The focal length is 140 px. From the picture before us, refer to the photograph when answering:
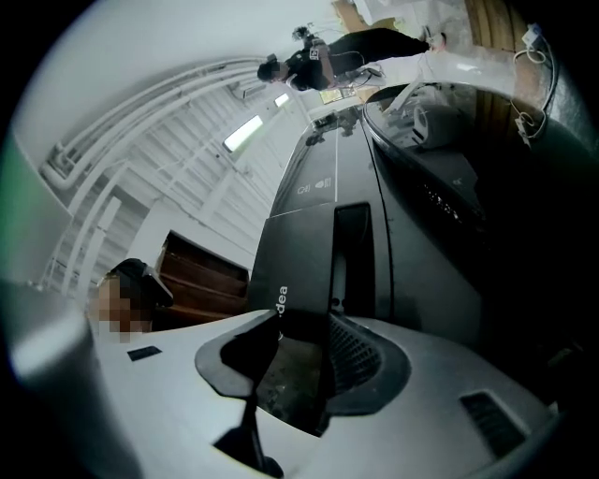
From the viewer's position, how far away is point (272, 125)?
9.675 feet

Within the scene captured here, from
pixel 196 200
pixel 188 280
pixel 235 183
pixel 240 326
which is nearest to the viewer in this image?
pixel 240 326

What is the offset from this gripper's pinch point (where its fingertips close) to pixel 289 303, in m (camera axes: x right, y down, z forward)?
(-0.004, -0.001, 0.003)

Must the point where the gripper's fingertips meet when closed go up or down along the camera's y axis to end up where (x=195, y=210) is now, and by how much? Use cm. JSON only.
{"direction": "up", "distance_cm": 41.1}

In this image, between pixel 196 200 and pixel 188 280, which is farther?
pixel 196 200

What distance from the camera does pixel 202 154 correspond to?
64.03 inches

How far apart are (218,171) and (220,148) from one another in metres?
0.43

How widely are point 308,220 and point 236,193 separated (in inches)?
97.34

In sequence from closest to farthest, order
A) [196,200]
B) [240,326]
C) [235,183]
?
[240,326] < [196,200] < [235,183]

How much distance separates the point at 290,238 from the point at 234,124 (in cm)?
317.9

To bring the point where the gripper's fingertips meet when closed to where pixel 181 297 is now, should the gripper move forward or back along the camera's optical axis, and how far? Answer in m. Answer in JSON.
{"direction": "forward", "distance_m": 0.965}

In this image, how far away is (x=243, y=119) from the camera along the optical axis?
2253 mm

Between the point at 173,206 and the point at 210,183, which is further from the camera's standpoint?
the point at 210,183

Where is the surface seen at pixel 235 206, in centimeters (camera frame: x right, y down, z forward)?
(-110.9, -55.6, 217.9)

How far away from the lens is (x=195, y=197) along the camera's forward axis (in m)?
1.58

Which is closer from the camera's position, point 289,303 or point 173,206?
point 289,303

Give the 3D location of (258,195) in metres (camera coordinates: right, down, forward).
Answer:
(-0.865, -0.869, 2.667)

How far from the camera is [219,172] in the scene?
75.19 inches

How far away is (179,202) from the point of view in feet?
3.93

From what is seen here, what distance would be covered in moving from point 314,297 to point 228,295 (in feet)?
6.05

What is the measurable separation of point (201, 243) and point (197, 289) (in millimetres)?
523

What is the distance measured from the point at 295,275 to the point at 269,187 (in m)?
3.15

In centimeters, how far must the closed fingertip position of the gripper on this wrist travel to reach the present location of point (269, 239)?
6.8

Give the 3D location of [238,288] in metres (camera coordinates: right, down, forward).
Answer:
(-0.921, 0.699, 1.868)

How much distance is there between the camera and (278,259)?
0.13 m

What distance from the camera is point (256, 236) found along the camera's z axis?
258.3 cm

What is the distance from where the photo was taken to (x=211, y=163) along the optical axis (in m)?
1.76
